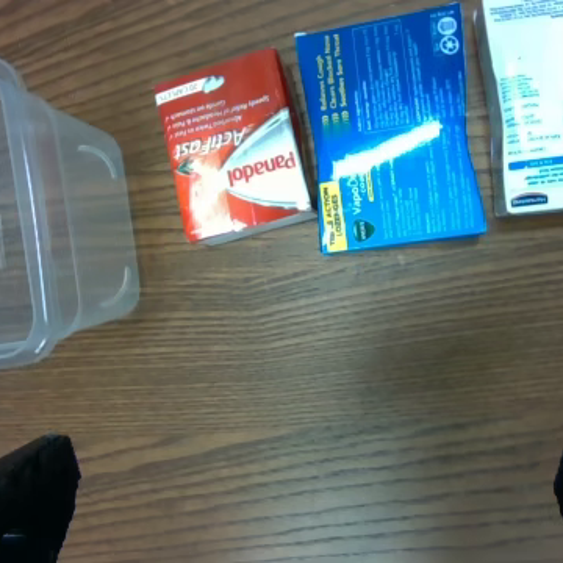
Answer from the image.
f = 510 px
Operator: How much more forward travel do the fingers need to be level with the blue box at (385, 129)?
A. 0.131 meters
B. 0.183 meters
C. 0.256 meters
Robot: B. 0.183 meters
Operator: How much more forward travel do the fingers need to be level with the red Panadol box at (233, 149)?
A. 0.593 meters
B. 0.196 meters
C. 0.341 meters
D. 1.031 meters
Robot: B. 0.196 meters
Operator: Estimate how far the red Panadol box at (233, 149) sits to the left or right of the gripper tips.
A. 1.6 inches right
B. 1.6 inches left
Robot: B. 1.6 inches left
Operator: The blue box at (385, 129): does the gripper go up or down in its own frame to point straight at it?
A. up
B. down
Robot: A. up
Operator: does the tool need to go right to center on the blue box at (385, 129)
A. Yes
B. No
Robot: A. Yes
